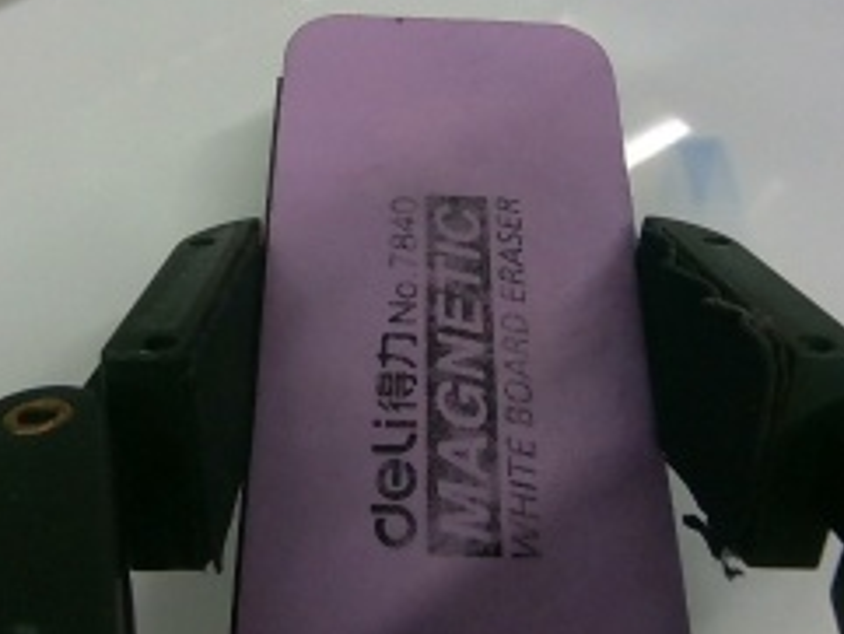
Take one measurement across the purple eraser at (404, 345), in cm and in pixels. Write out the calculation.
Actual span: about 4.3 cm
Endpoints: (264, 345), (642, 345)
Span in pixels = 642 - 264 = 378 px
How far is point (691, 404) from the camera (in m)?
0.078
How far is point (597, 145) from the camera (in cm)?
9.8
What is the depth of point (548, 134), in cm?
9.8
